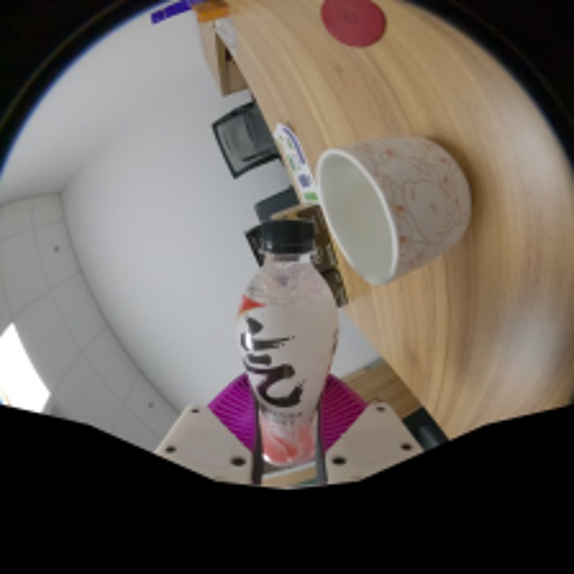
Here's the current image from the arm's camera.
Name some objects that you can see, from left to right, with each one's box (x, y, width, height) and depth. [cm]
- black chair: [213, 102, 66, 77], 100.4 cm
- black chair: [254, 187, 46, 36], 135.7 cm
- white green package: [274, 123, 44, 82], 43.4 cm
- white cup: [315, 136, 157, 148], 8.3 cm

